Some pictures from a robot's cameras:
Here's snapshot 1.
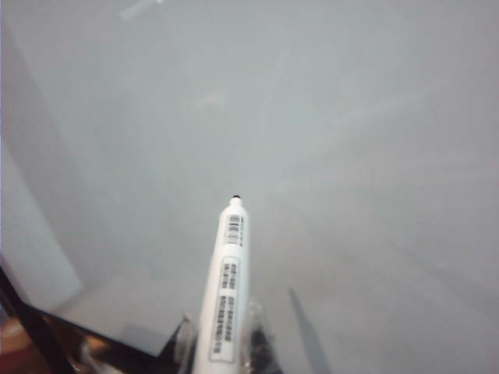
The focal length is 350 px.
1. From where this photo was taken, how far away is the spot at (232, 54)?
24.5 cm
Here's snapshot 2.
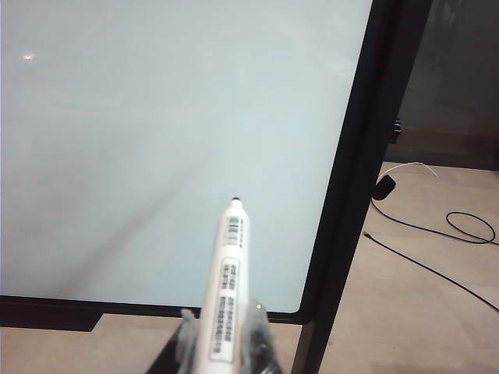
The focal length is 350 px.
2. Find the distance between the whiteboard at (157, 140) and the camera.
29.4 cm
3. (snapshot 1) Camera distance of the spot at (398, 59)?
18.8 cm
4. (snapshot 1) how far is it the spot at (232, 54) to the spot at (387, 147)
12.1 cm
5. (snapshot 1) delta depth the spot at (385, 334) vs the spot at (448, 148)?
6.9 cm
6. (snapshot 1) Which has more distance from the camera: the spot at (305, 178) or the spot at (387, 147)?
The spot at (305, 178)
